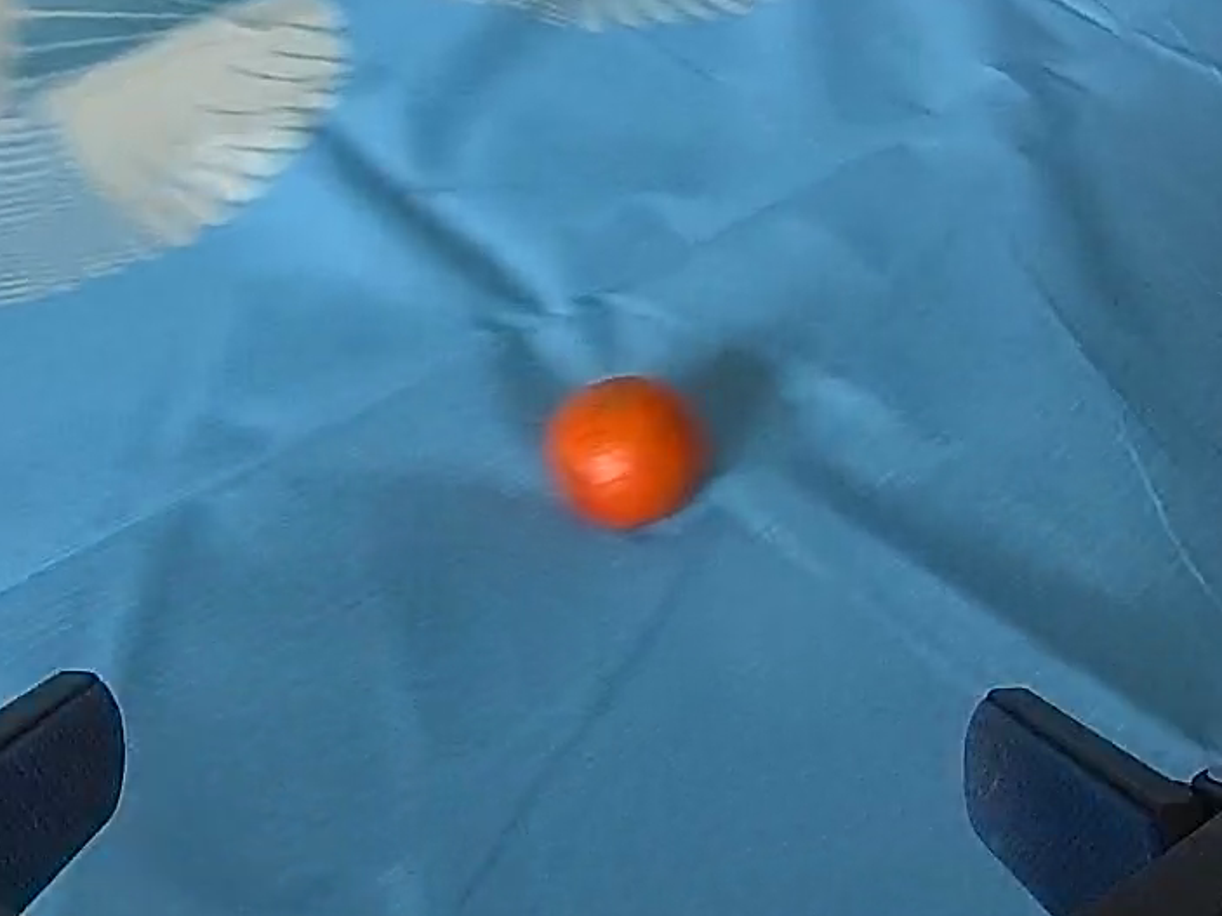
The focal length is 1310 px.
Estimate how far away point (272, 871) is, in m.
0.23
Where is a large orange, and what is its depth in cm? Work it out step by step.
Pixel: (628, 456)
Endpoints: (554, 483), (694, 421)
Apparent size = sqrt((694 - 554)^2 + (483 - 421)^2) = 153 px
Real size ≈ 3.5 cm
Distance = focal length * real size / apparent size = 1310 * 3.5 / 153 = 30.0 cm
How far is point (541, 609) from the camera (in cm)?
28.3
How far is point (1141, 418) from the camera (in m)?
0.32
